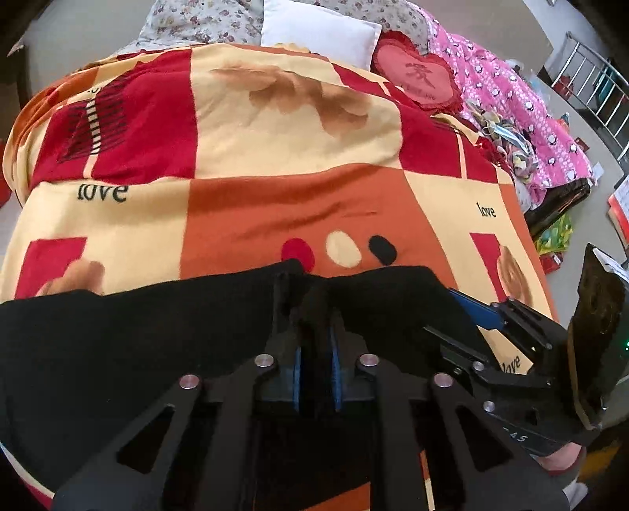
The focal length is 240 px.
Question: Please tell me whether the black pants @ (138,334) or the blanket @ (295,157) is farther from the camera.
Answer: the blanket

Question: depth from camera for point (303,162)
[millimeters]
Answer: 237 millimeters

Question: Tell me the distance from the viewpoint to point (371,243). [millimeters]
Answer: 213 millimeters

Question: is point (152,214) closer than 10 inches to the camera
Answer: yes

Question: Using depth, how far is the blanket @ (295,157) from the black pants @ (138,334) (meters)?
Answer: 0.212 meters

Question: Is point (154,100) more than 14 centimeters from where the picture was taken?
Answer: yes

